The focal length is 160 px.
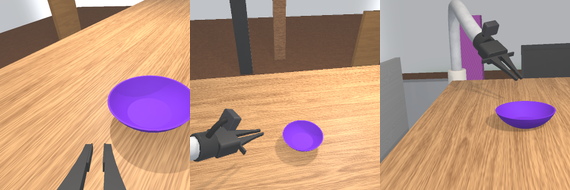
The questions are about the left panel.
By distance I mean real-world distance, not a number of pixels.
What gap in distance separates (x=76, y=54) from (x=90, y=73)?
0.502 ft

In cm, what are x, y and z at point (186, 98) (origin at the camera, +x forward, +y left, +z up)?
(26.7, -15.5, -0.6)

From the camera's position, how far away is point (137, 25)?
0.736 m

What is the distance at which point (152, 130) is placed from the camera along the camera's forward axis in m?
0.216

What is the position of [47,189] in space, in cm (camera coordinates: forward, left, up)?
(21.8, 6.1, -12.2)

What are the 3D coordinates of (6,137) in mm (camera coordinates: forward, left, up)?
(307, 157, -76)

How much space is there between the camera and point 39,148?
0.275 meters

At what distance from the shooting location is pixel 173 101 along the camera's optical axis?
0.288 meters

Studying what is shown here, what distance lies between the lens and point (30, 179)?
0.234 meters

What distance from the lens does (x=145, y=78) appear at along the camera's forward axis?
324 millimetres

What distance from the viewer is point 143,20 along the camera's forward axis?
30.62 inches

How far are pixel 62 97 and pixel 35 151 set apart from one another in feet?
0.452

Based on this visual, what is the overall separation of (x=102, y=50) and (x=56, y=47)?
0.204 m

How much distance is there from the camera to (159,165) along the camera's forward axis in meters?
0.213

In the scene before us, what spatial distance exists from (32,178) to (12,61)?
2651 mm

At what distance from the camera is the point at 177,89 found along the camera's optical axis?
0.290 metres
